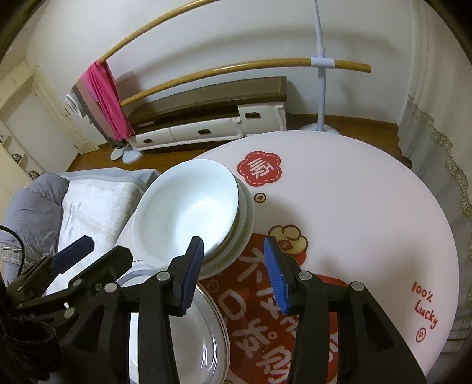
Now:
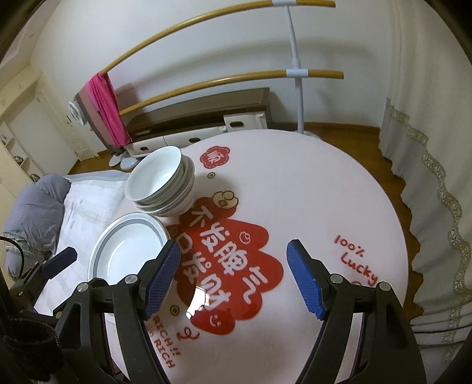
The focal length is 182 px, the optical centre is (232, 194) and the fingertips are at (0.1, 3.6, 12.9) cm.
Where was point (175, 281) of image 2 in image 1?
[224, 355]
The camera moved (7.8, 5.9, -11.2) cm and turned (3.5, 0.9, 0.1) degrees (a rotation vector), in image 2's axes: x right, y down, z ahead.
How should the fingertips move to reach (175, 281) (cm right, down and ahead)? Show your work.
In image 1: (224, 355)
Lens distortion: too large to triangulate
Depth by eye ≈ 24.9 cm
Right of the camera ≈ -8.9 cm
Down from the camera ≈ 13.4 cm
Offset = (right, down, depth) - fingertips = (-8.9, 13.4, 24.9) - (0.1, 3.6, 12.9) = (-9.0, 9.8, 12.0) cm
If I closed now, would that point be between the fingertips? no
